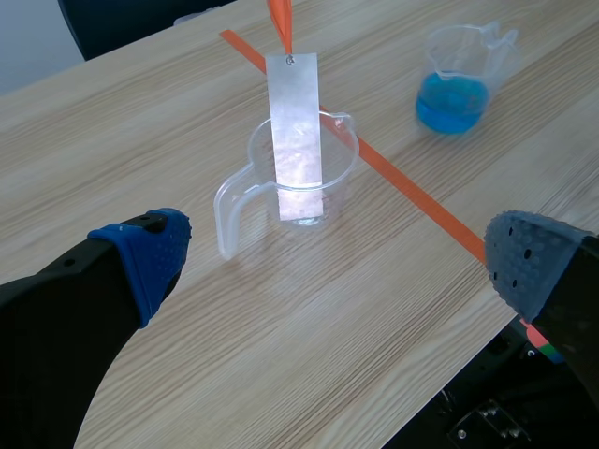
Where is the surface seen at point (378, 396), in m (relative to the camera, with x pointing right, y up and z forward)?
(0.058, -0.127, 0.281)

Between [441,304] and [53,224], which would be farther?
[53,224]

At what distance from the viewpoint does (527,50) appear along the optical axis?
501mm

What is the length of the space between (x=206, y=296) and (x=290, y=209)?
0.354 feet

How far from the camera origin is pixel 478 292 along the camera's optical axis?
0.323m

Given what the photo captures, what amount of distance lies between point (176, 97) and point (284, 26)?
230 mm

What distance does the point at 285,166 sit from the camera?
1.077ft

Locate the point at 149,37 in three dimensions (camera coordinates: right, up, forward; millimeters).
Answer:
(-223, 282, 530)

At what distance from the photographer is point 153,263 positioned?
0.097 m

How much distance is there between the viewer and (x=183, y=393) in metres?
0.285

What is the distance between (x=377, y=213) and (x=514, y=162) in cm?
17.0

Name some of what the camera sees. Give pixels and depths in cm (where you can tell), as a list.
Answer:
- beaker [345, 164]
- metal plate [298, 131]: 31.7 cm

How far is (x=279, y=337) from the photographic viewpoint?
1.003ft

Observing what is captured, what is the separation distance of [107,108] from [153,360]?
32.8cm

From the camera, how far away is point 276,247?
1.147ft

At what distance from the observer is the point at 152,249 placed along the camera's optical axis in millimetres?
96

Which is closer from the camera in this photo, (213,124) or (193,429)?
(193,429)

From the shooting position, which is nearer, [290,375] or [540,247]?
[540,247]
